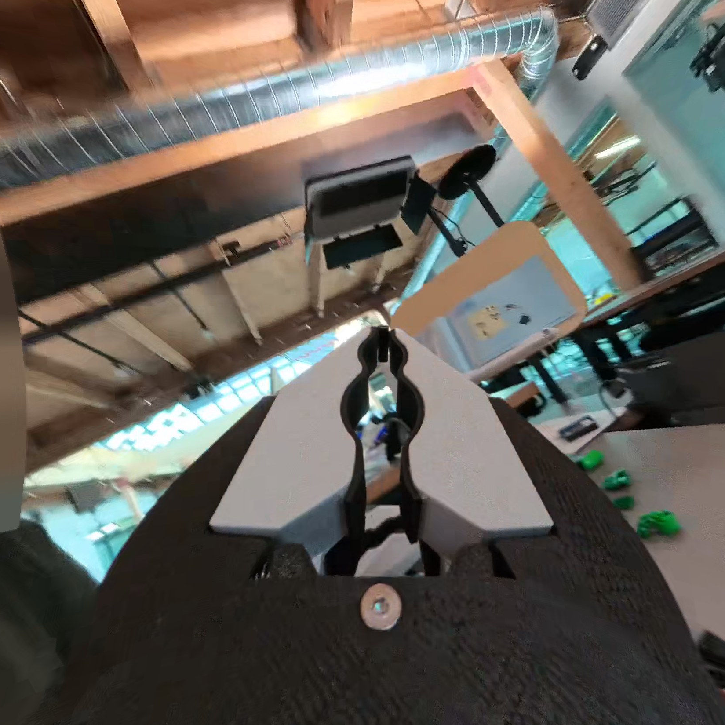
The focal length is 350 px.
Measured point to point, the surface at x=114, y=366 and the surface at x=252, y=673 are 6.24m apart.
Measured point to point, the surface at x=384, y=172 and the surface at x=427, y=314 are 0.36m apart.
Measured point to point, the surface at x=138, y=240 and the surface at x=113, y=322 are 2.22m apart.
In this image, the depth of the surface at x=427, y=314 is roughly 0.72m.
